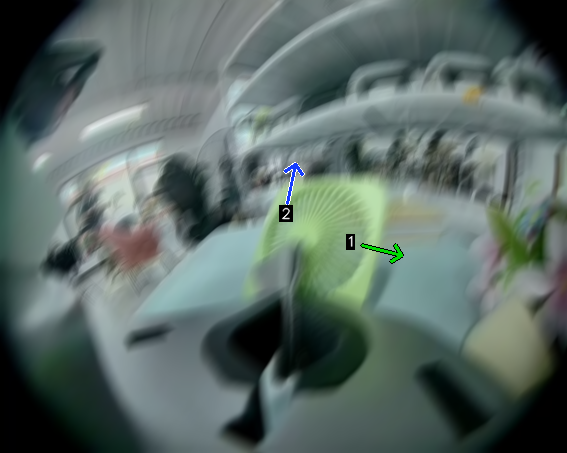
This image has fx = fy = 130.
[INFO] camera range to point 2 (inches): 90.6
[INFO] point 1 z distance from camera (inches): 7.2
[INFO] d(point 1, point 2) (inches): 95.4
